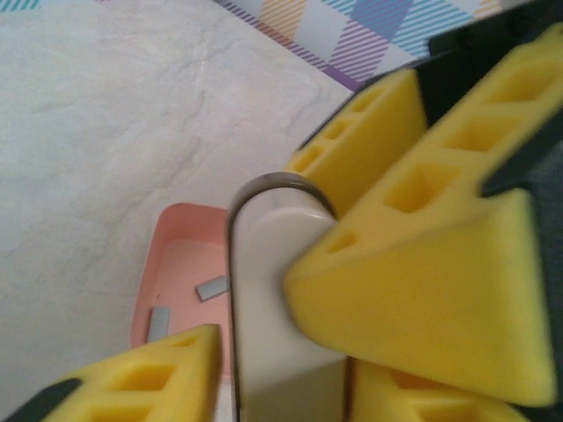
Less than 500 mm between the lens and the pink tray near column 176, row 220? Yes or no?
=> Yes.
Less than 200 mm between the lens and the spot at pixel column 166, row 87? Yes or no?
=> No.
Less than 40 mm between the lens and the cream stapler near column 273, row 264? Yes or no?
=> No.
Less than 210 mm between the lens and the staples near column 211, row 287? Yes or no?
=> No.
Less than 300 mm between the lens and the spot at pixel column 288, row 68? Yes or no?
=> No.
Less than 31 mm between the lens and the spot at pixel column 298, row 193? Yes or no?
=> No.
